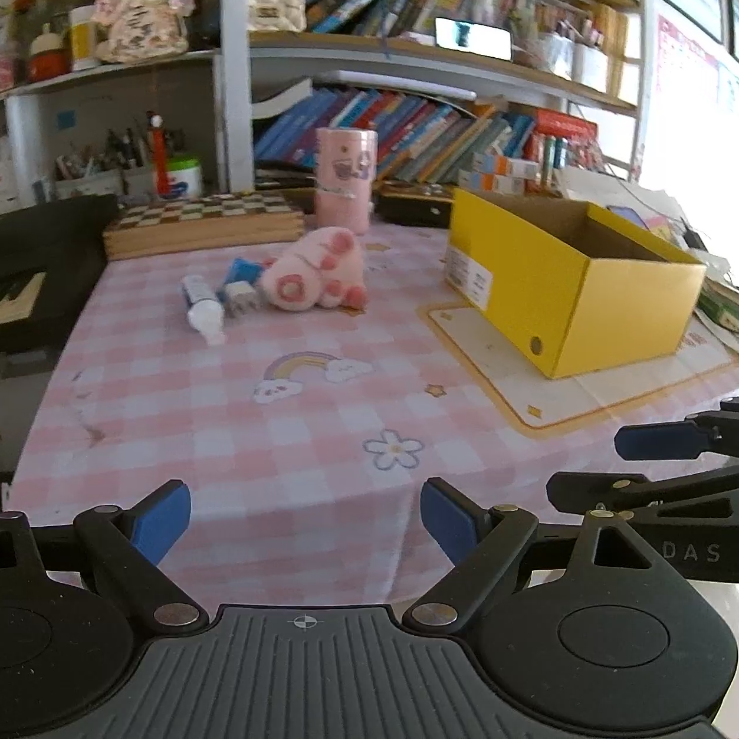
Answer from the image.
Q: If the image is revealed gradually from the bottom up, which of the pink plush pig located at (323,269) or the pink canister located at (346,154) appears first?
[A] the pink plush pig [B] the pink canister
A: [A]
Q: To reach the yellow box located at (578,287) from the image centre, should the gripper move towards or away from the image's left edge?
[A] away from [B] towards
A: [A]
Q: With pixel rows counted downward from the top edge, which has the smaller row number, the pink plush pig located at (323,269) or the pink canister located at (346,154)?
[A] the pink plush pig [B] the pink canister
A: [B]
